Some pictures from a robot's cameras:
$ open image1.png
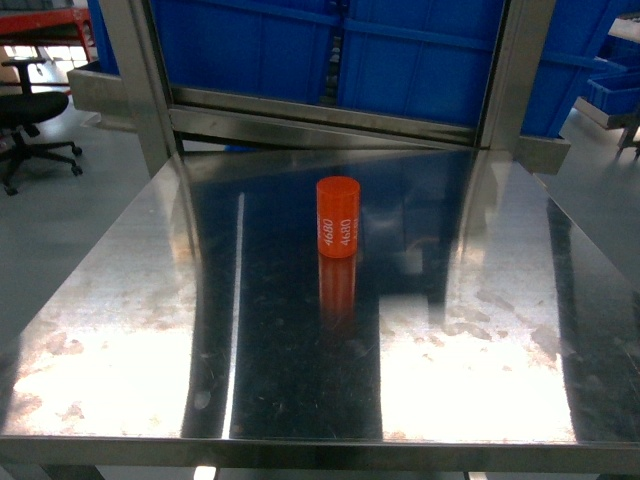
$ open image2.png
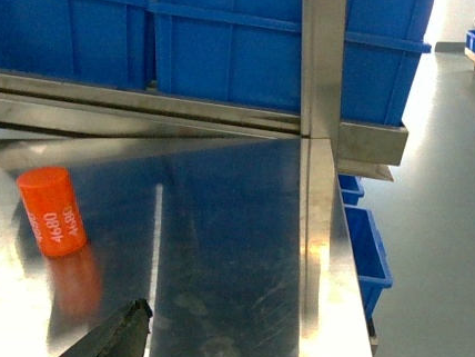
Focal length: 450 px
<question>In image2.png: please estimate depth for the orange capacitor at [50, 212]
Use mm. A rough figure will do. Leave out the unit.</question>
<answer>442</answer>
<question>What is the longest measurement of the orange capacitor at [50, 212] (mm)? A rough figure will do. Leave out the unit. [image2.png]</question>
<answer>93</answer>
